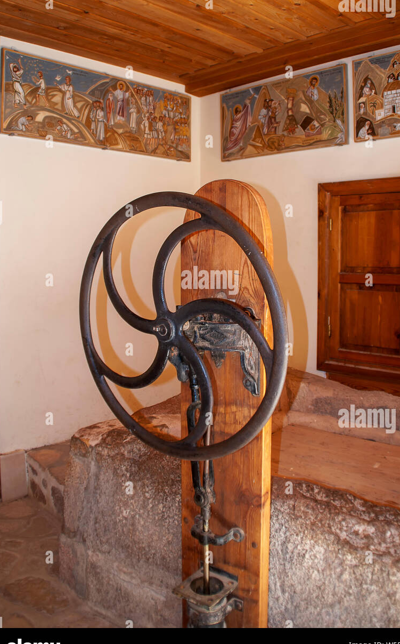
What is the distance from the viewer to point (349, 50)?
386 centimetres

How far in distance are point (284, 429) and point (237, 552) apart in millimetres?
1175

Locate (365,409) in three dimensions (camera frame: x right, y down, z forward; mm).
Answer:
(841, 443, 2719)

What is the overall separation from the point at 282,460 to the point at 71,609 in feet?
4.06

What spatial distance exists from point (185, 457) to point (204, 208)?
0.65 metres

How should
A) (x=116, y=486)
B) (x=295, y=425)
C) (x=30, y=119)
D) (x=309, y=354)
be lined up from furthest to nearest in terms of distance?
(x=309, y=354) → (x=30, y=119) → (x=295, y=425) → (x=116, y=486)

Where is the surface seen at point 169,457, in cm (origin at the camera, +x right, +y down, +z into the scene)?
(-12, 53, 214)

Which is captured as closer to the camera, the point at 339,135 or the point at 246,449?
the point at 246,449

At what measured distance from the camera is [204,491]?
149cm

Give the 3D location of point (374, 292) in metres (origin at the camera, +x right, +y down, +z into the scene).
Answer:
(1.35, -0.23, 4.10)

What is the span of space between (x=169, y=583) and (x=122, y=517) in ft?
1.04

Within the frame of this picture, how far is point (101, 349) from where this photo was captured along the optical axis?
4.49 metres

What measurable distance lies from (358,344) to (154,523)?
2.68 m

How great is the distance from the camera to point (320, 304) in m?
4.41

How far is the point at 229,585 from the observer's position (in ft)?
5.21

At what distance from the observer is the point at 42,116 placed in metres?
3.92

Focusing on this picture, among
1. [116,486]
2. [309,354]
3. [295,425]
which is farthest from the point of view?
[309,354]

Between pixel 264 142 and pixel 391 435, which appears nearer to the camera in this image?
pixel 391 435

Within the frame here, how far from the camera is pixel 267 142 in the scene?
4634 mm

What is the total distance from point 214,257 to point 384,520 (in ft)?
3.07

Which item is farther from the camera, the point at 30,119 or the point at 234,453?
the point at 30,119

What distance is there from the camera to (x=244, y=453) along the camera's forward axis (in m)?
1.58
